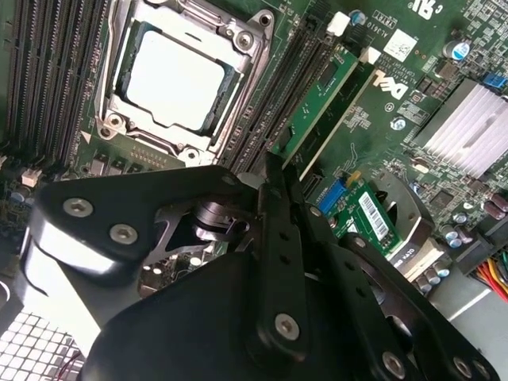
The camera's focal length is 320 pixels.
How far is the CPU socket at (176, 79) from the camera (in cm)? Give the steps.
True size ≈ 7.9 cm
Edges: (103, 69), (252, 91)
Size in the image = √((252 − 103)² + (91 − 69)²) = 151 px
Distance from the camera = focal length × true size ÷ size in the image = 320 × 7.9 ÷ 151 = 16.7 cm
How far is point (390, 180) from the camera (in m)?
0.163
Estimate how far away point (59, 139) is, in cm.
18.7
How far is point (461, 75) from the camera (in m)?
0.167
